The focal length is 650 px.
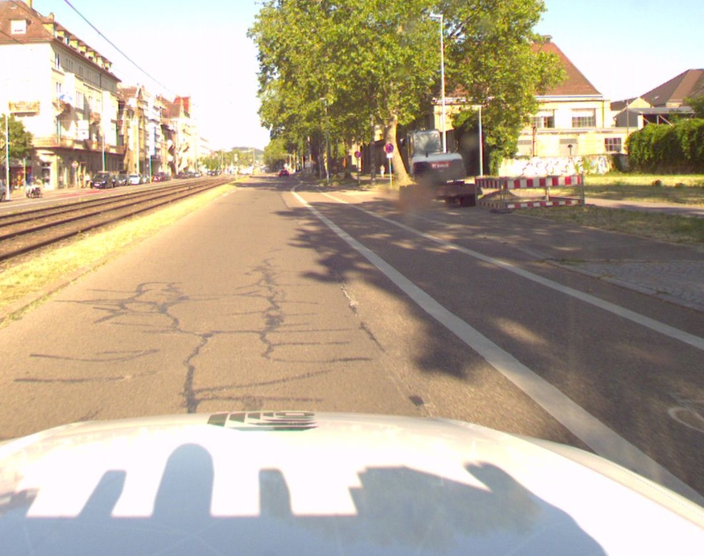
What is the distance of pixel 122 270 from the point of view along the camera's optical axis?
9.51 metres

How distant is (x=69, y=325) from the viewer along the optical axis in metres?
6.24

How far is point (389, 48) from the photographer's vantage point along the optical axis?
107ft

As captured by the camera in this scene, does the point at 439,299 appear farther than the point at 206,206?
No

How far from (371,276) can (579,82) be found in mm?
71888

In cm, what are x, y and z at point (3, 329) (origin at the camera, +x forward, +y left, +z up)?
(599, 334, -51)

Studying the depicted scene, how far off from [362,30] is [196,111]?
74.9 feet

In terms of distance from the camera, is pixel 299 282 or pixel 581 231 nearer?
pixel 299 282

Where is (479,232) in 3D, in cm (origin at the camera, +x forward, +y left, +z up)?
(1575, -281, 109)

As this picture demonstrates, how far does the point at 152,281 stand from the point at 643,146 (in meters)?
53.7

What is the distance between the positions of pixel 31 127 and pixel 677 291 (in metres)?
66.8

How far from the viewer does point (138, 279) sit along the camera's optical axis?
8885 mm

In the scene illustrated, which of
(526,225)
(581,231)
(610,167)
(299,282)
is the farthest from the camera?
(610,167)

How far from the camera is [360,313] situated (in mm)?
7163

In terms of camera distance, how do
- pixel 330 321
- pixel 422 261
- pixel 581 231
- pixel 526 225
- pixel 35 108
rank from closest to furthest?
pixel 330 321, pixel 422 261, pixel 581 231, pixel 526 225, pixel 35 108

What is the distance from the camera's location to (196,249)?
1223cm

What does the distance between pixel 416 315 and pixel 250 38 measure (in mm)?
35856

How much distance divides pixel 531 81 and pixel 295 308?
131 ft

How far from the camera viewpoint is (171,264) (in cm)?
1041

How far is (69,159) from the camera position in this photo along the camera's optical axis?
68.9 m

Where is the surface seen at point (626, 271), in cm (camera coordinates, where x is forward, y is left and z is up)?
(1070, -400, 17)

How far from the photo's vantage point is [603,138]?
6735cm
